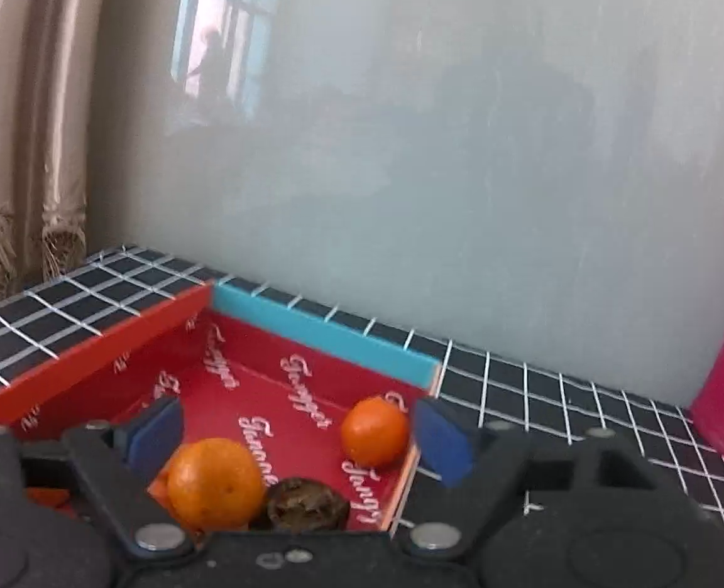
The Euclidean distance from the smaller orange at (374,431) to the tray at (60,368) measures 16.7 cm.
From the look of it, the dark wrinkled fruit at (308,503) is 19.0 cm from the camera.
The Euclidean distance from the spot at pixel (324,220) to the dark wrinkled fruit at (308,503) measures 33.7 cm.
The depth of the spot at pixel (124,353) is 23.7 cm.
The camera depth at the spot at pixel (303,87) is 44.4 cm.
From the look of it, the smaller orange at (374,431) is 24.9 cm from the camera.
